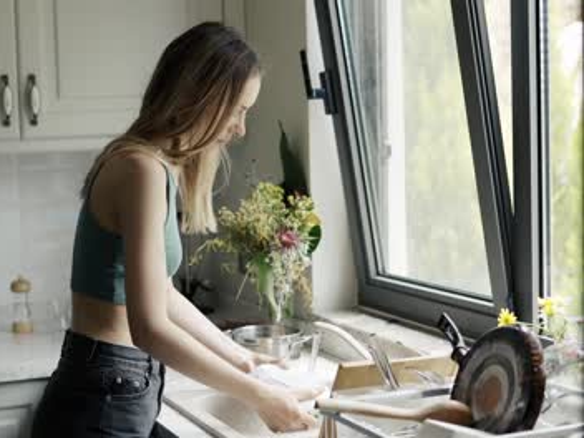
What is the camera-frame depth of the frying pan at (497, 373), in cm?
153.0
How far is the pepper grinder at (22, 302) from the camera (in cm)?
315.0
